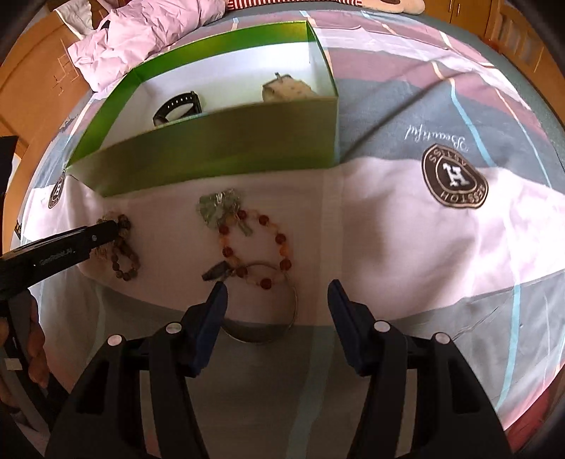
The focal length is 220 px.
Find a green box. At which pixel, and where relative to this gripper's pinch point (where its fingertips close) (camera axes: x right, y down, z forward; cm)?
(218, 148), offset (-4.6, -9.8, 2.1)

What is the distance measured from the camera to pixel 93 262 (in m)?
0.176

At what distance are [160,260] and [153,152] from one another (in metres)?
0.091

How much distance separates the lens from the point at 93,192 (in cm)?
21.6

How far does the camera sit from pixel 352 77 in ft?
0.731

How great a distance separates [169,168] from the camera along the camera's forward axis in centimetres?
17.0

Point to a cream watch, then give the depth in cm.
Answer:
[287, 89], 13.4 cm

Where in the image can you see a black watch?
(175, 103)

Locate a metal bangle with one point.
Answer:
(263,318)

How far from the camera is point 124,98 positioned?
0.706ft

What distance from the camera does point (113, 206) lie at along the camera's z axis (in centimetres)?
19.8

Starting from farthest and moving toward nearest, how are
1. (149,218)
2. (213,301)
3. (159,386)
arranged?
1. (149,218)
2. (213,301)
3. (159,386)

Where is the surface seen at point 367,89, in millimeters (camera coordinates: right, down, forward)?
(108, -172, 210)

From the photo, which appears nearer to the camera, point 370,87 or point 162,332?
point 162,332

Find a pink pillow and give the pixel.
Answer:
(142, 32)

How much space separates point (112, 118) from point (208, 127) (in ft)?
0.706

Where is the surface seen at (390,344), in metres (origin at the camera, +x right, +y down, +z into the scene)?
(0.040, 0.041, 0.063)

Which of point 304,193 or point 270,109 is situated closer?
point 270,109

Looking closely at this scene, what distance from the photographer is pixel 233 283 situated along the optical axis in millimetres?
152

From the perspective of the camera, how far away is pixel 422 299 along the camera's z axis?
0.409 feet

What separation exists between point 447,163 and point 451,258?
0.101m

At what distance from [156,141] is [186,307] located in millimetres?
129
